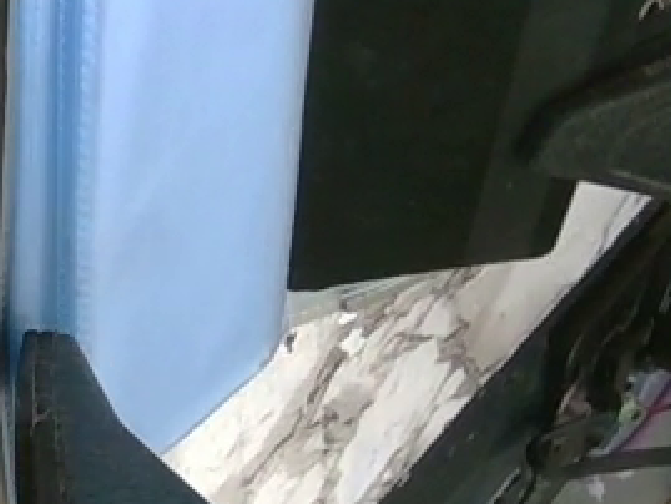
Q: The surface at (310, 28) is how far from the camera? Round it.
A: It's about 17 centimetres away.
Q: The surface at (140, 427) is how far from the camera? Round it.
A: It's about 17 centimetres away.
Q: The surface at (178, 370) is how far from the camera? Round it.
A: It's about 17 centimetres away.
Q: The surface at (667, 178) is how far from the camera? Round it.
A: It's about 21 centimetres away.
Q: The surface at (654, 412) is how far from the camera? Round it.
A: It's about 59 centimetres away.
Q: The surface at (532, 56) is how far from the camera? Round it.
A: It's about 20 centimetres away.
